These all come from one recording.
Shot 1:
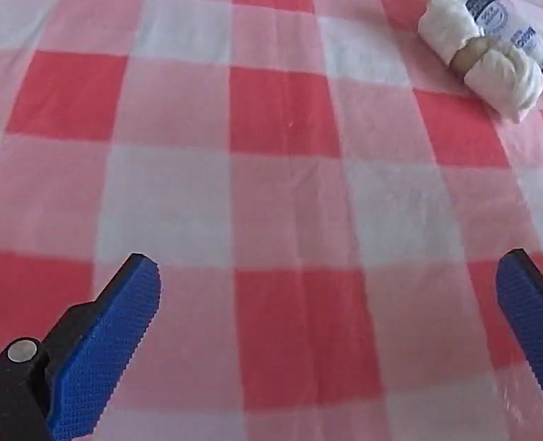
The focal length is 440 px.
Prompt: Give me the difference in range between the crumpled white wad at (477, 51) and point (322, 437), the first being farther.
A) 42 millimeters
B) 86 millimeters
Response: B

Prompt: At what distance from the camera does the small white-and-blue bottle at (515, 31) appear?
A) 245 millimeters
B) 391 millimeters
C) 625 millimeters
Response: A

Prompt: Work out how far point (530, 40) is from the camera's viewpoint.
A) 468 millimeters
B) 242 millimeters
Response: B

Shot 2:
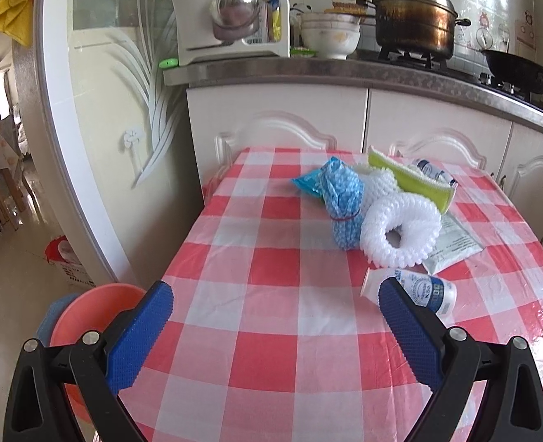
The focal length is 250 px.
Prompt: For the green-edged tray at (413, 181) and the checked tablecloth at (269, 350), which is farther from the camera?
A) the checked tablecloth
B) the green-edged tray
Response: B

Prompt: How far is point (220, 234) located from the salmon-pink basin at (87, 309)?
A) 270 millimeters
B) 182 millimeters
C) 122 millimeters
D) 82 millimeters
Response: A

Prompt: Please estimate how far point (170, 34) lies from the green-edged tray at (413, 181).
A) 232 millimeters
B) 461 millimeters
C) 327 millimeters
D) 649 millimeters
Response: D

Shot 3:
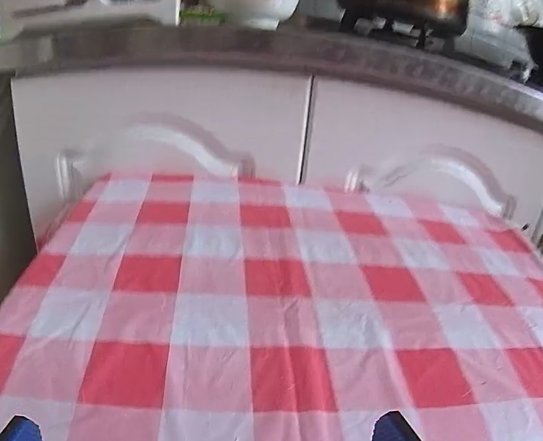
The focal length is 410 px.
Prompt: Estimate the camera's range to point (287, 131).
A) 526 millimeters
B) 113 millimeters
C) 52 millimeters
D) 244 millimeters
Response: A

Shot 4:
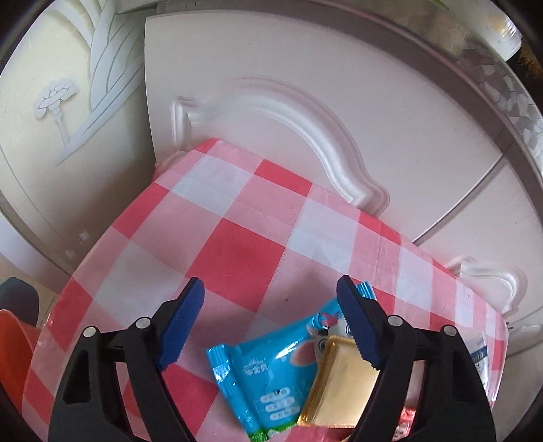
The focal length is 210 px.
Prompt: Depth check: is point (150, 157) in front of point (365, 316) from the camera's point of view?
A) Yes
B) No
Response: B

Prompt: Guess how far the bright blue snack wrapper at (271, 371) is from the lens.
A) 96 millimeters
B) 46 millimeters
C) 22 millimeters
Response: A

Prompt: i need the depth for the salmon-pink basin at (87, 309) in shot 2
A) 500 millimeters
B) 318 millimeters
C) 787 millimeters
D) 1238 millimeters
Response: B

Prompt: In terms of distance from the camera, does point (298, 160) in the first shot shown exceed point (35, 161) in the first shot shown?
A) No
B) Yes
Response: B

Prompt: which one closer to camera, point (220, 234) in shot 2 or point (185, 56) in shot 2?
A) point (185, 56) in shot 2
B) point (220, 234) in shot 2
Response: B

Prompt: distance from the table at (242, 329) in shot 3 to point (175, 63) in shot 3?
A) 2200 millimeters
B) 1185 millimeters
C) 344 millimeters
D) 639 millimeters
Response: C

